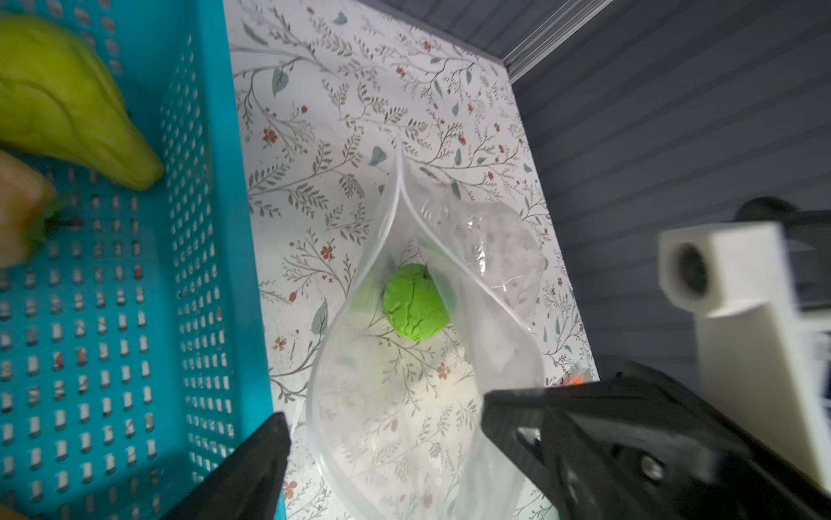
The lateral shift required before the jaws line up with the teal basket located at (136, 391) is 17 centimetres left.
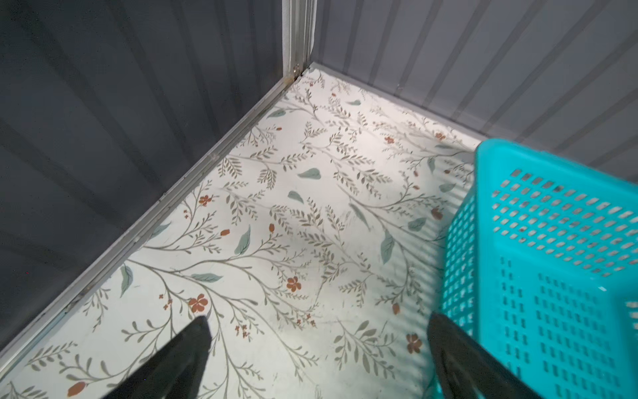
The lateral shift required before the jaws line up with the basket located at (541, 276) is 27 centimetres right.
